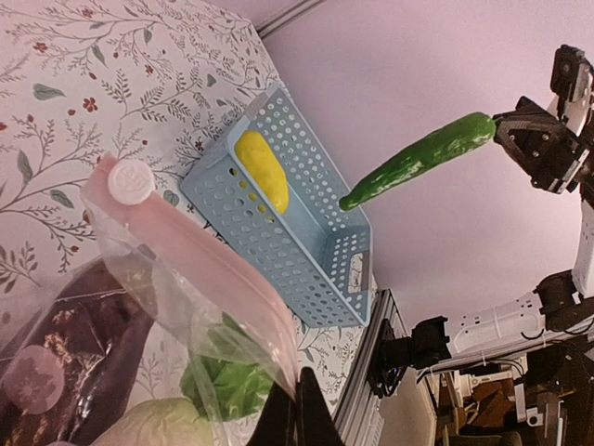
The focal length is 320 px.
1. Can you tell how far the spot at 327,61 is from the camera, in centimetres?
68.0 cm
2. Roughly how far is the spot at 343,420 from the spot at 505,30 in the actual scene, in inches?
30.5 in
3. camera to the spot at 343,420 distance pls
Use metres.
0.065 m
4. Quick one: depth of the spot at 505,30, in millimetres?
501 mm
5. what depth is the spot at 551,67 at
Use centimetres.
48.1 cm
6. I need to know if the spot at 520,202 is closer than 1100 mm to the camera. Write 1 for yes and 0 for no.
1
